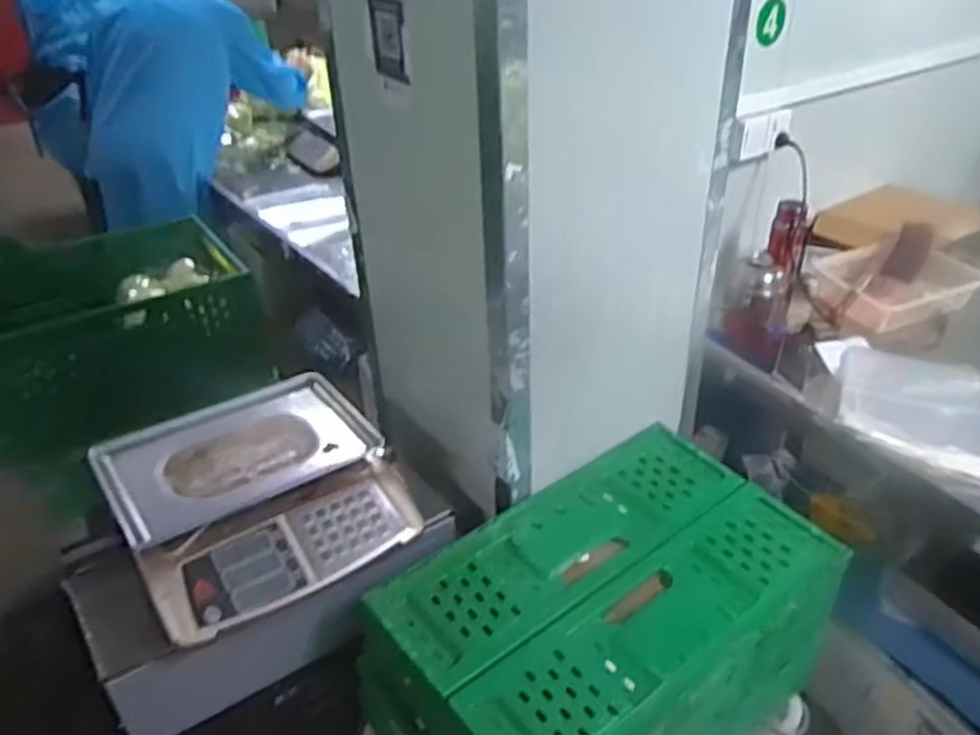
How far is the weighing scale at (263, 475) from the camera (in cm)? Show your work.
Opposite edges: (130, 551), (382, 437)
Actual size ≈ 40.8 cm
Size in pixels = √((382 - 130)² + (551 - 437)²) = 277 px
Focal length ≈ 780 px
Depth = focal length × actual size / size in pixels = 780 × 40.8 / 277 = 114.9 cm
